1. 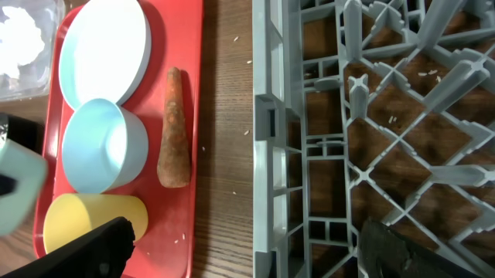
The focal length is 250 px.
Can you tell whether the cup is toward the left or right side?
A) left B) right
A)
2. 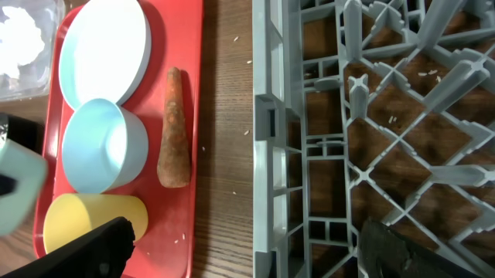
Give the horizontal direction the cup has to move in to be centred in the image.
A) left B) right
B)
